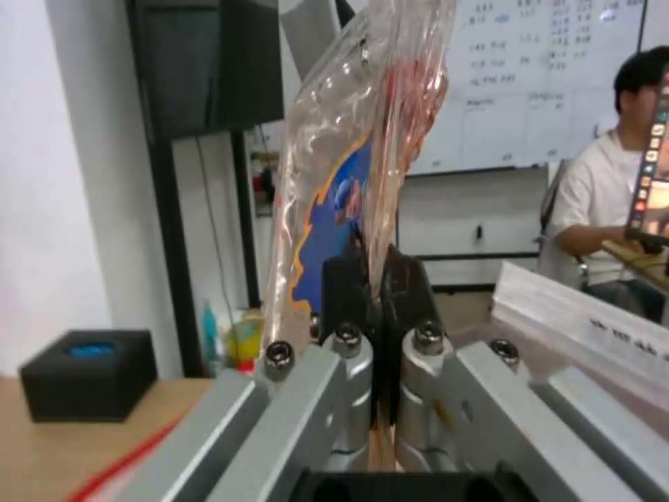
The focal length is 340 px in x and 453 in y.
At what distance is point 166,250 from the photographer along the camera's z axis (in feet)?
2.787

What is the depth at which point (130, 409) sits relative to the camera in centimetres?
69.7

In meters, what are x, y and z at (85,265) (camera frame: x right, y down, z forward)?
(-0.545, 0.023, 0.738)

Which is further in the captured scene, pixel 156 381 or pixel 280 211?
pixel 156 381

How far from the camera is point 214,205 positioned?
47.12 inches

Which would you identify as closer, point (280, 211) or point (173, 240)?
point (280, 211)

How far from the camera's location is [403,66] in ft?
0.415

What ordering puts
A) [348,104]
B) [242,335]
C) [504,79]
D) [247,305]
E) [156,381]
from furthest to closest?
[504,79], [247,305], [242,335], [156,381], [348,104]

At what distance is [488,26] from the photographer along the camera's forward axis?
93.24 inches

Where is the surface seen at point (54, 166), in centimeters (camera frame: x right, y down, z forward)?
(-57.6, -13.1, 69.4)

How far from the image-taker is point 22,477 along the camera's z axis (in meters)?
0.607

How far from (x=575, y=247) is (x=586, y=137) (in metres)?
1.465

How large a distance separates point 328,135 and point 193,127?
31.66 inches

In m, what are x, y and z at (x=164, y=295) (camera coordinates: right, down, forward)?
(-0.477, 0.094, 0.947)

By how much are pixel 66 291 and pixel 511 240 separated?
9.973 ft

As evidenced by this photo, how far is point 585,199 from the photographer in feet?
5.276

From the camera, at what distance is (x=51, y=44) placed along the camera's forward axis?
2.086 feet

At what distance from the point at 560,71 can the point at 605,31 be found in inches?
12.34

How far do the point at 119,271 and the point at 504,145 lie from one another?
8.603 ft

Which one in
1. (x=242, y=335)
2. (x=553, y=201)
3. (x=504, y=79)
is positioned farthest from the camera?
(x=504, y=79)

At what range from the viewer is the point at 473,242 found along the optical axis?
2.956 metres

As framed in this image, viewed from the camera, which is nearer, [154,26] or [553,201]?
[154,26]

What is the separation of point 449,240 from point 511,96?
96.7 cm
